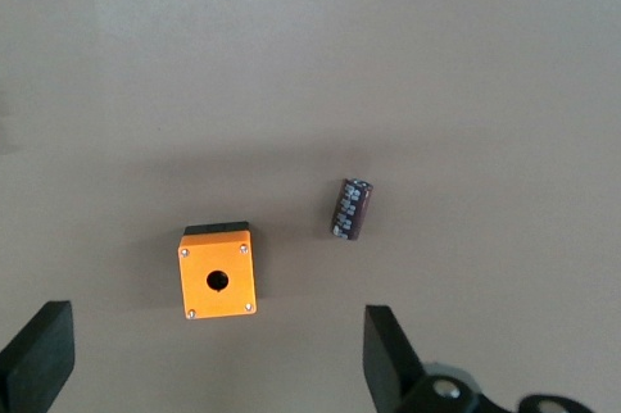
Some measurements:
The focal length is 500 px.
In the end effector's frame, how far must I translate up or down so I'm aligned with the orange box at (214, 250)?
down 3.6 in
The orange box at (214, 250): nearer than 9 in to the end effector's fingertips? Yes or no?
no
